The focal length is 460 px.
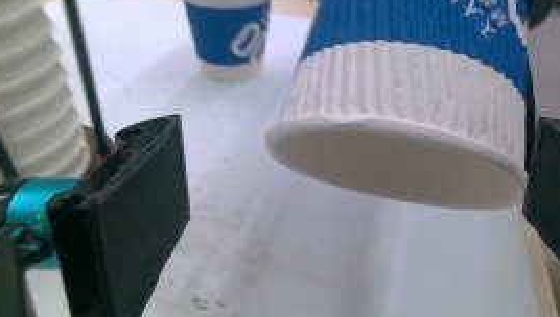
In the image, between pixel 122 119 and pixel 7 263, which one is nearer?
pixel 7 263

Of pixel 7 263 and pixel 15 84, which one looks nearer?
pixel 7 263

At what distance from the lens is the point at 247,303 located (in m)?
0.23

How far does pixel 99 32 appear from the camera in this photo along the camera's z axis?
1.567 feet

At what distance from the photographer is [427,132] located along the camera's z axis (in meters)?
0.09

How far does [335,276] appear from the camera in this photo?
238mm

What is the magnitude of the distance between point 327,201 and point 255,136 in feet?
0.27

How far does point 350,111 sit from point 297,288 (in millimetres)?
155

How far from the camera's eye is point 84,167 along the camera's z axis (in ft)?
0.93

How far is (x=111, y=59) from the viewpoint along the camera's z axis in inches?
16.92

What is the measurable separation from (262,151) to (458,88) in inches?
9.04

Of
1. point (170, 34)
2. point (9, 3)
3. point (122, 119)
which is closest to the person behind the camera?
point (9, 3)

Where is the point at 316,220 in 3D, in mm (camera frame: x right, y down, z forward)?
(22, 36, 269)

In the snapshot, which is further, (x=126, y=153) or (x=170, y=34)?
(x=170, y=34)

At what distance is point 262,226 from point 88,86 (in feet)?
0.43

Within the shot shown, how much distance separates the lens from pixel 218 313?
22.2 centimetres

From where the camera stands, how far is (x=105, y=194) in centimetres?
7.2

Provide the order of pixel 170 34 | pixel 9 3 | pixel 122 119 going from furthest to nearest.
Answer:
pixel 170 34 → pixel 122 119 → pixel 9 3

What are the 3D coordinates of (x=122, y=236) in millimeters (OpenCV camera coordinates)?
(-26, 13, 77)

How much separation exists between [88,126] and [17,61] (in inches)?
3.95

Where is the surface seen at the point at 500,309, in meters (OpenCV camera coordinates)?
(0.110, 0.076, 0.221)

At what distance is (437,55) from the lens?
101 millimetres

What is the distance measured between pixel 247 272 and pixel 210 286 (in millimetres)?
20
